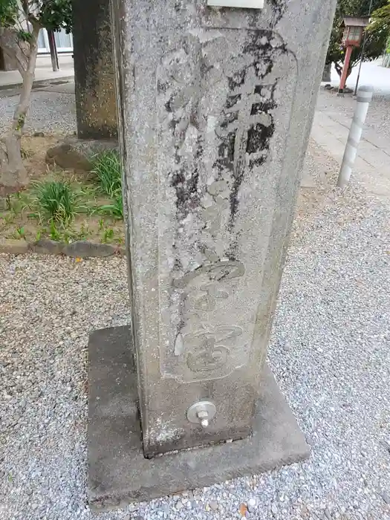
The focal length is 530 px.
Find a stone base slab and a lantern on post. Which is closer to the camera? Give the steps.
Stone base slab: pixel (175, 466), depth ≈ 127.2 cm
Lantern on post: pixel (351, 41), depth ≈ 452.7 cm
Compare the depths: 127.2 < 452.7
Answer: stone base slab
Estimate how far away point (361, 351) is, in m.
1.578
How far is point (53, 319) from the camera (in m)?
1.635
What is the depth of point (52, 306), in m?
1.684
